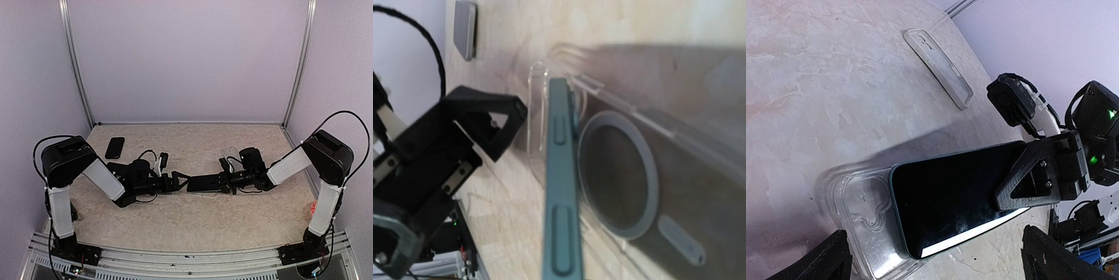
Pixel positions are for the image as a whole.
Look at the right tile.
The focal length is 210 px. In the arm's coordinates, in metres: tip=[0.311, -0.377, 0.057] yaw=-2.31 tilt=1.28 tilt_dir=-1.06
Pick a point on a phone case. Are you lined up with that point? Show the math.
Phone case: at (860, 225)
Spot straight below the gripper: (882, 250)
Error right in the picture ≈ -0.019 m
Error up in the picture ≈ 0.013 m
Picture right, in the arm's axes = (cos(yaw), sin(yaw)) = (cos(-2.31), sin(-2.31)) = (-0.674, -0.739)
Picture up, in the arm's axes = (-sin(yaw), cos(yaw)) = (0.739, -0.674)
Move = error right · picture right + error up · picture up = -0.019 · (-0.674, -0.739) + 0.013 · (0.739, -0.674) = (0.022, 0.005) m
Goal = tip + move = (0.311, -0.377) + (0.022, 0.005) = (0.333, -0.372) m
Distance to move = √(0.022² + 0.005²) = 0.023 m
Lined up (within 0.02 m)? 0.023 ≥ 0.02, so no
